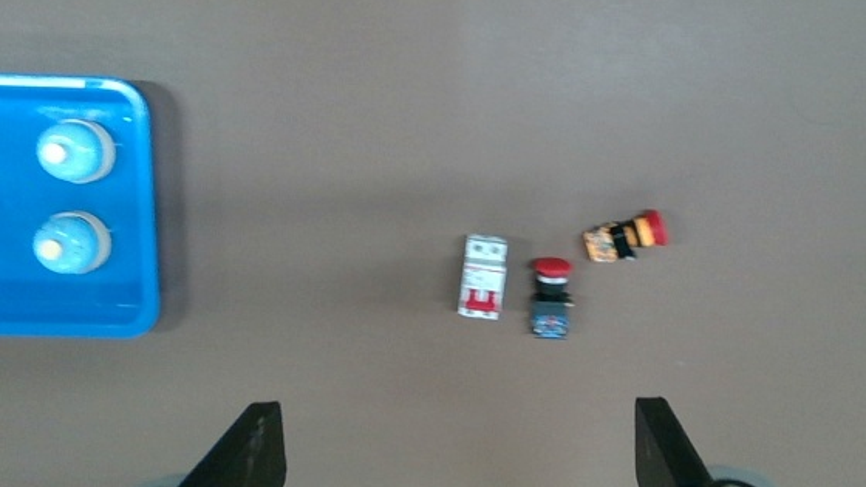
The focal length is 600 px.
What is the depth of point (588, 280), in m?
0.627
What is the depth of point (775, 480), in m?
0.659
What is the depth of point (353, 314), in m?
0.635
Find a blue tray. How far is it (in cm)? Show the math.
Pixel: (109, 302)
Edges: (79, 78), (79, 336)
Size in the image = 336 - 78 = 258 px
Real size ≈ 26.2 cm
Distance from the camera = focal length · real size / size in the image = 600 · 26.2 / 258 = 60.9 cm
